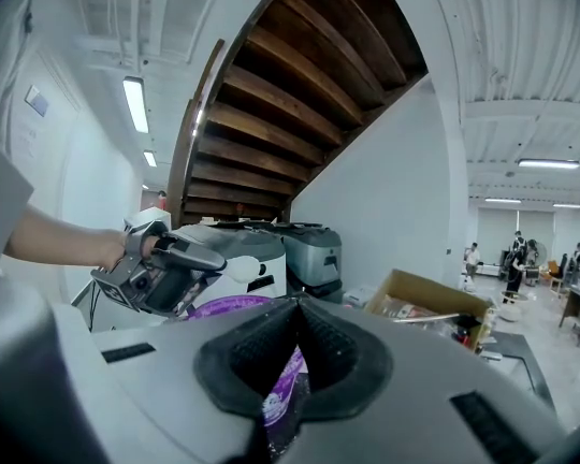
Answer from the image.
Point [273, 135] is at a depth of 119 cm.
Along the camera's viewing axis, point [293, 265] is 122 cm out.
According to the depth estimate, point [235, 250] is 65 cm from the camera.
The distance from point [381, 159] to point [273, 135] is 95 cm.
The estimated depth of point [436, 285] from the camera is 62 cm.
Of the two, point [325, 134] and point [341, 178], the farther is point [341, 178].
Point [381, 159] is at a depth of 119 cm.
